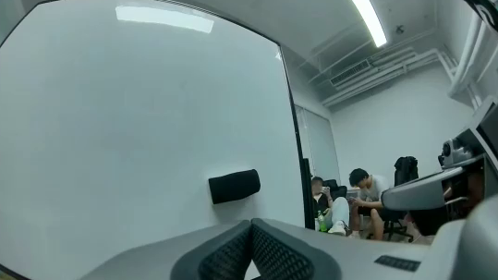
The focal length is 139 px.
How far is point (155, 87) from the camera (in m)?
0.256
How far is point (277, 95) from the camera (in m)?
0.463
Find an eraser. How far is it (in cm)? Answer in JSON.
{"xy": [234, 186], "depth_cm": 27.0}
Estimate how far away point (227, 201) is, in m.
0.288
